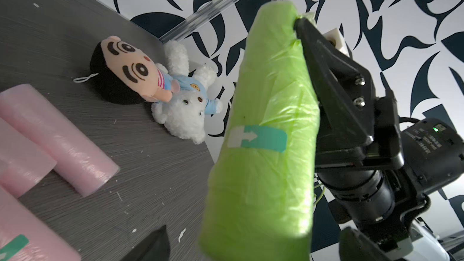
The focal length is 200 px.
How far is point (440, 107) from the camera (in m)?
0.599
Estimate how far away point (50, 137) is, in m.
0.231
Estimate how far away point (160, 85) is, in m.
0.437
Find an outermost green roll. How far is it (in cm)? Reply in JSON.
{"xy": [258, 215], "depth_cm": 7.8}
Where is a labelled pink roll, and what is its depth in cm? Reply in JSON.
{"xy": [86, 167], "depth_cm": 25.2}
